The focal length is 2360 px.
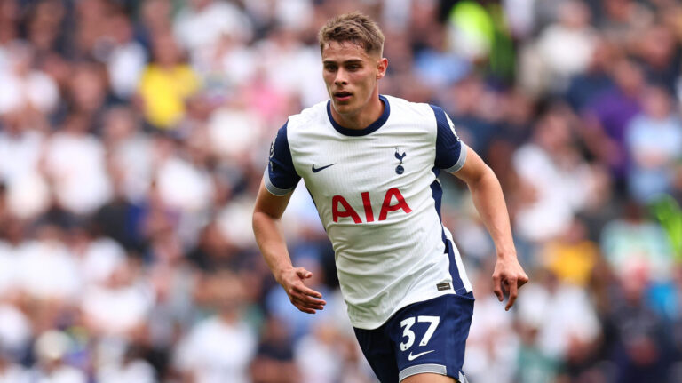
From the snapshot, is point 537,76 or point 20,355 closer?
point 20,355

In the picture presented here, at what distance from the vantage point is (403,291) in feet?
44.5

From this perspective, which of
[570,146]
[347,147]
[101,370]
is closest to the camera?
[347,147]

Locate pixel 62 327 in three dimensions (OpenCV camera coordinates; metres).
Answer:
(-3.04, 1.49, 25.77)

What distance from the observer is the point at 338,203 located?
13.6 metres

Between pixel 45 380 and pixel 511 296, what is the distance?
1289 centimetres

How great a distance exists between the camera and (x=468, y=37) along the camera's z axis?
109ft

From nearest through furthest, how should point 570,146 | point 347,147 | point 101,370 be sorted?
point 347,147 < point 101,370 < point 570,146

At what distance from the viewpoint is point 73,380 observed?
2481cm

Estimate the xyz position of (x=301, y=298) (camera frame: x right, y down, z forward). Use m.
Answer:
(-0.21, 0.58, 12.74)

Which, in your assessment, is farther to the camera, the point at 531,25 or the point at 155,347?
the point at 531,25

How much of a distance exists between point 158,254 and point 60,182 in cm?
218

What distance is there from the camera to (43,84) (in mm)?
30922

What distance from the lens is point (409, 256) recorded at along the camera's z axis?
1362cm

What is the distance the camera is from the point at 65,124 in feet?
98.1

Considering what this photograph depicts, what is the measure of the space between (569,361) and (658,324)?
1.08 metres

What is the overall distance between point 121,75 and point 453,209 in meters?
5.76

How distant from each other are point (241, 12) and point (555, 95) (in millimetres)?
4766

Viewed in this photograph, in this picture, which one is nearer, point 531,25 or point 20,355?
point 20,355

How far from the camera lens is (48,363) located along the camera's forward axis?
24.9 meters

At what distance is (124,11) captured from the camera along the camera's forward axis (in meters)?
34.2

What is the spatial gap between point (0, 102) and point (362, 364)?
25.3 ft

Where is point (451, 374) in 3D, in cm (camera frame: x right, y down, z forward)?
(61, 101, 1303)
